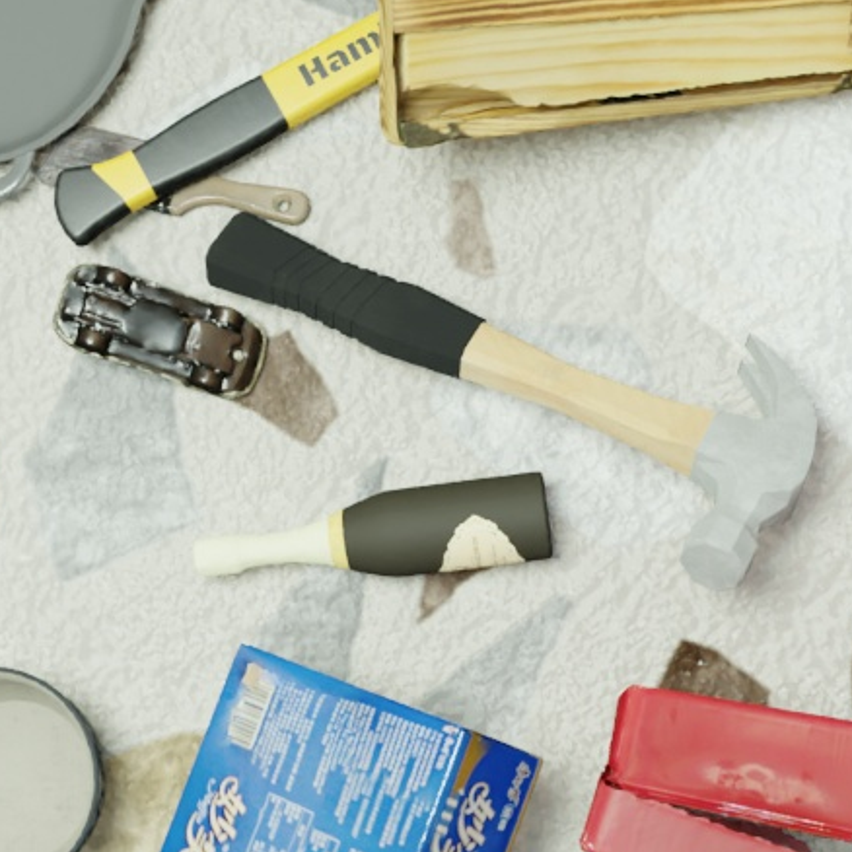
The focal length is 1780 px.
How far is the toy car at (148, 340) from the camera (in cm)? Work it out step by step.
Edge pixels: (59, 297), (262, 365)
Physical size across the line of sight: about 11.4 cm
Size in the image = sqrt((262 - 59)^2 + (365 - 297)^2) = 214 px
Distance = focal length * physical size / size in the image = 1780 * 11.4 / 214 = 94.8 cm
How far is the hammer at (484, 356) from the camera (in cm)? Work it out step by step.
Edge pixels: (234, 213), (762, 533)
Physical size across the line of sight: about 31.5 cm
Size in the image = sqrt((762 - 234)^2 + (533 - 213)^2) = 617 px
Distance = focal length * physical size / size in the image = 1780 * 31.5 / 617 = 90.9 cm
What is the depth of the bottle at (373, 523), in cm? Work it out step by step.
Edge pixels: (194, 563), (552, 518)
Physical size across the line of sight: about 18.5 cm
Size in the image = sqrt((552 - 194)^2 + (563 - 518)^2) = 361 px
Distance = focal length * physical size / size in the image = 1780 * 18.5 / 361 = 91.2 cm
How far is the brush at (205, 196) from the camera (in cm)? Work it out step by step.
Edge pixels: (41, 153), (307, 218)
Physical size across the line of sight: about 14.9 cm
Size in the image = sqrt((307 - 41)^2 + (218 - 153)^2) = 274 px
Distance = focal length * physical size / size in the image = 1780 * 14.9 / 274 = 96.8 cm
